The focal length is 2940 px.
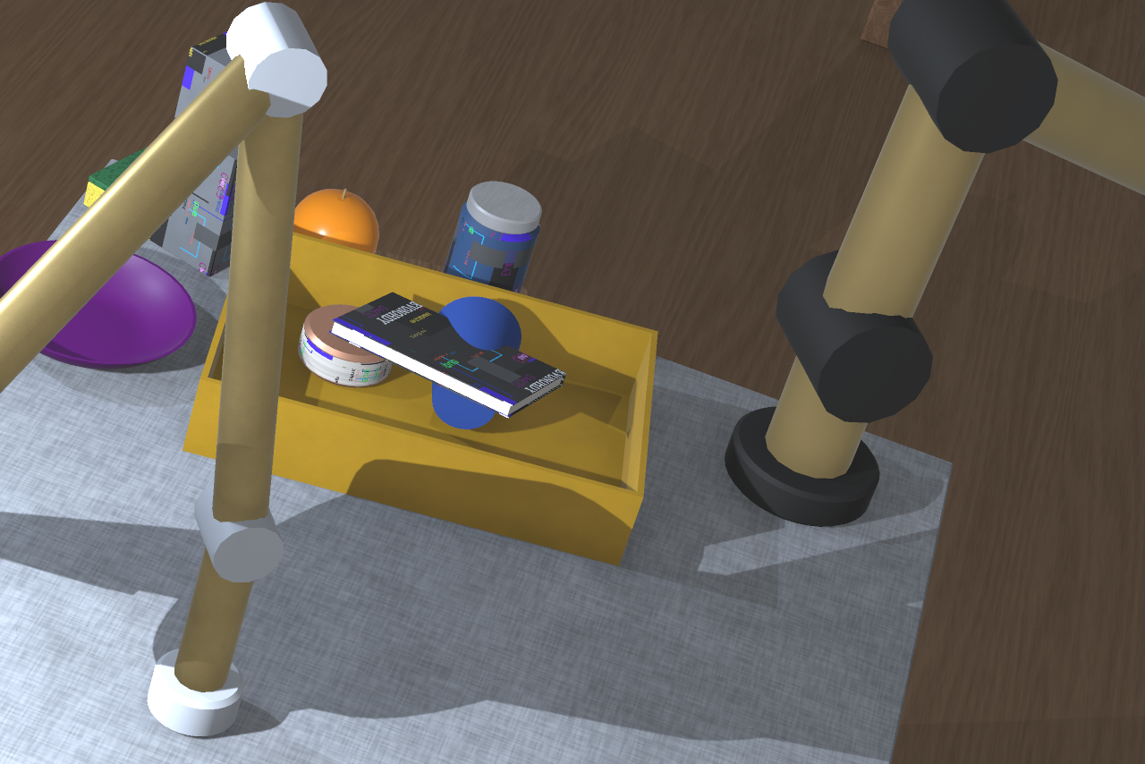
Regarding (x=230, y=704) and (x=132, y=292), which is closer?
(x=230, y=704)

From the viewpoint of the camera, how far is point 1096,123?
255.1 centimetres

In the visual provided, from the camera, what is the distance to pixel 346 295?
2665mm

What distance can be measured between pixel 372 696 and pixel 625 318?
192.1 centimetres

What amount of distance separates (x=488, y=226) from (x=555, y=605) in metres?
0.403

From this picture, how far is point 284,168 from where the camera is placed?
1903 mm

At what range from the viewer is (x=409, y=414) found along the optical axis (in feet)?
8.479

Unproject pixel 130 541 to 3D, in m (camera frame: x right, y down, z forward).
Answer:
(-0.352, 0.127, 2.344)

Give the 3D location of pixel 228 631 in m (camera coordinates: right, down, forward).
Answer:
(-0.250, 0.181, 2.141)

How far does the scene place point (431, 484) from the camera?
8.070ft

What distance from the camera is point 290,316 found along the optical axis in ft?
8.722

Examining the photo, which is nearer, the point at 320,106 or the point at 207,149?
the point at 207,149

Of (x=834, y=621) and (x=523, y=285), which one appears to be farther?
(x=523, y=285)

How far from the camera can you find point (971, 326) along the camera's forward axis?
14.413 feet

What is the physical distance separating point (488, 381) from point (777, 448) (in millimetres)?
287

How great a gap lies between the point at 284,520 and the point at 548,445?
0.946ft

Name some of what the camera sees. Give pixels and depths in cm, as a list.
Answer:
- jar (495,236): 266.0 cm
- can (337,352): 257.2 cm

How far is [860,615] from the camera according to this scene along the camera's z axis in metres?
2.530
